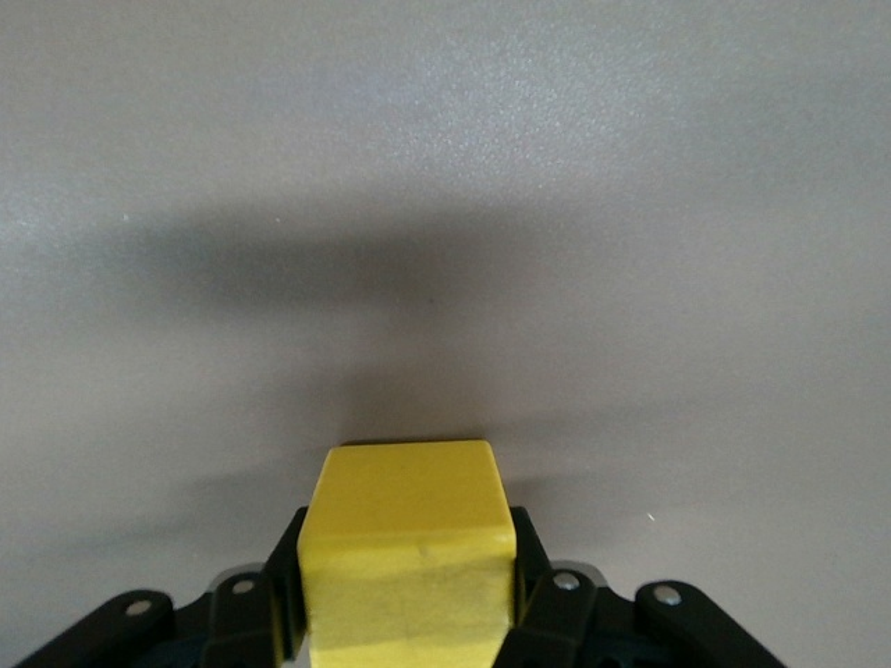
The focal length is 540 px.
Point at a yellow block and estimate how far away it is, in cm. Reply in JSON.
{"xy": [407, 546], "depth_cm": 12.2}
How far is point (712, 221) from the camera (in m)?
0.145
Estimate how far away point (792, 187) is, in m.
0.143
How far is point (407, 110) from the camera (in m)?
0.137
